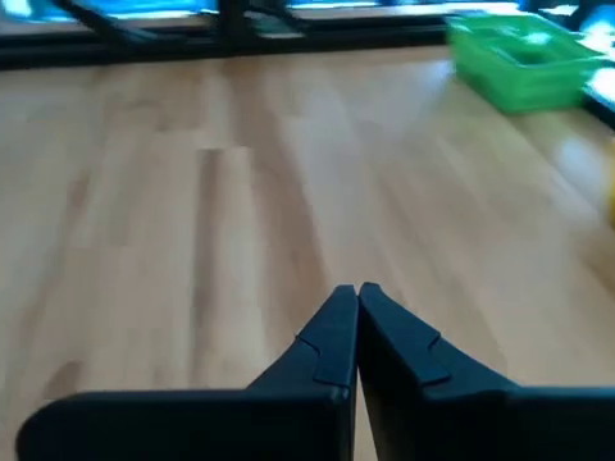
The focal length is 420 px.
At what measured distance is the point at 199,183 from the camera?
1.150ft

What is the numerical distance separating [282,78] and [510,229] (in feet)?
1.060

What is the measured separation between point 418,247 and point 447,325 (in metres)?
0.065

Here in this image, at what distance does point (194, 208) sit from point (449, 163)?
0.223 metres

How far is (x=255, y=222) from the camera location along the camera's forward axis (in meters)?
0.315

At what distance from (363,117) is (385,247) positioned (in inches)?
7.47

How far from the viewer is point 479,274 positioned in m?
0.275

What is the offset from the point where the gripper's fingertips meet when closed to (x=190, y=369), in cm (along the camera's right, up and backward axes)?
(-7.8, -5.7, -12.0)

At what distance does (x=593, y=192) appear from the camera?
0.337 m

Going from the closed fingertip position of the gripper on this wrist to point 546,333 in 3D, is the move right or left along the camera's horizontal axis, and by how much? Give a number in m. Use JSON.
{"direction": "right", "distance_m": 0.128}

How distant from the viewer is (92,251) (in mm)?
294

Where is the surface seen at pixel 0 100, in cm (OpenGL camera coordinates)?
(-33.6, 14.3, -46.4)

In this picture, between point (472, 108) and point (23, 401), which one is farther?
point (472, 108)

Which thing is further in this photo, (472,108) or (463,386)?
(472,108)

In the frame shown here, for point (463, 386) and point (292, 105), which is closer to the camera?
point (463, 386)

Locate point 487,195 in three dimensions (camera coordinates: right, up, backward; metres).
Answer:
(0.147, 0.029, -0.336)

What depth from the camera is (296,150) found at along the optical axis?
1.266 ft

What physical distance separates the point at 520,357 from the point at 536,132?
26.8 centimetres

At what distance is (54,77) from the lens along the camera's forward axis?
1.662 ft

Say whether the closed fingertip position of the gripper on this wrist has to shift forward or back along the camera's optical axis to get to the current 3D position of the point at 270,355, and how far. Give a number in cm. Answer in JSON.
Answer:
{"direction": "forward", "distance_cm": 12.6}

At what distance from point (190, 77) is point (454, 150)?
12.71 inches

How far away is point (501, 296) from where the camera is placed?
0.261 m

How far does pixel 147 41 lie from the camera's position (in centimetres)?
53.0

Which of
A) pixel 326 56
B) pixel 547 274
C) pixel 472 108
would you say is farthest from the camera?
pixel 326 56

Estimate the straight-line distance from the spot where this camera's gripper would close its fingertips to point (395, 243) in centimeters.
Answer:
19.4

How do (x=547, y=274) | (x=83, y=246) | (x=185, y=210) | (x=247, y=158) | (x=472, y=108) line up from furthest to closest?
(x=472, y=108) > (x=247, y=158) > (x=185, y=210) > (x=83, y=246) > (x=547, y=274)

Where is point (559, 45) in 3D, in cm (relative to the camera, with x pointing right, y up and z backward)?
(28.8, 21.2, -46.3)
